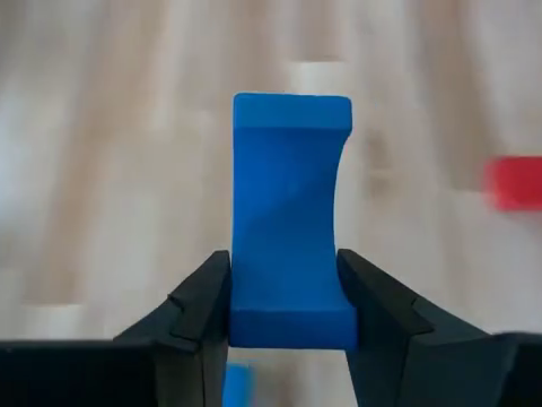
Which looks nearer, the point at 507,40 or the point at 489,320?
the point at 489,320

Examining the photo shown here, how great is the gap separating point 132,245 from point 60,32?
19.2 cm

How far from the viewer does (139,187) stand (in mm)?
234

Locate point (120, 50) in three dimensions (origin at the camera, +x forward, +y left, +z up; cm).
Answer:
(27.3, 11.5, 11.7)

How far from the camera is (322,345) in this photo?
0.270ft

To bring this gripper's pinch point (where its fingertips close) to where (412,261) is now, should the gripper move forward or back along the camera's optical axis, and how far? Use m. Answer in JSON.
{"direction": "forward", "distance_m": 0.104}

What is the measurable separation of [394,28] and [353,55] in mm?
38

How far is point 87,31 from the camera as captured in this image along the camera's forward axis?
0.281 m

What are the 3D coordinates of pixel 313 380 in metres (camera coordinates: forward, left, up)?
(0.194, -0.022, -0.094)

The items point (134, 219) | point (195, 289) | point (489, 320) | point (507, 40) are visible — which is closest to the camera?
point (195, 289)

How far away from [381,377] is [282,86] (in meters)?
0.218

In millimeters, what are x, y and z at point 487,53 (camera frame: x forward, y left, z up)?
(261, -150, 104)

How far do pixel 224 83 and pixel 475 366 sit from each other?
0.245 meters

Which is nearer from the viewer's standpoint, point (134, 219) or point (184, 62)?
point (134, 219)

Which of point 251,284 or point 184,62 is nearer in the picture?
point 251,284

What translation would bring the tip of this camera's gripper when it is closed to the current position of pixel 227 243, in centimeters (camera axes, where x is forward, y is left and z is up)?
(11.0, 3.1, -0.4)

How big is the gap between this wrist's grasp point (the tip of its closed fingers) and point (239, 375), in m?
0.101

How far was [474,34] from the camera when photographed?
0.876ft

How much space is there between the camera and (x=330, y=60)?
26.3 centimetres

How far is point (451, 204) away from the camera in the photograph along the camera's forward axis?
0.738 ft

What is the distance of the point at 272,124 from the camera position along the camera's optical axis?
91 millimetres

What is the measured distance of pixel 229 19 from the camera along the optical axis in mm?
279

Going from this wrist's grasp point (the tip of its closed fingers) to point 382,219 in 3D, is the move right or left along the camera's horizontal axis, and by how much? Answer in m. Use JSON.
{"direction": "right", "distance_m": 0.062}

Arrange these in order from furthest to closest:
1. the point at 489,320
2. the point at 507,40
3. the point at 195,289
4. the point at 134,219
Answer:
1. the point at 507,40
2. the point at 134,219
3. the point at 489,320
4. the point at 195,289

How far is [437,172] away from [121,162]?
20.4 cm

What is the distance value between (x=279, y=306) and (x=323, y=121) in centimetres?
4.6

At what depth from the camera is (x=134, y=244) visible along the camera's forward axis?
0.726ft
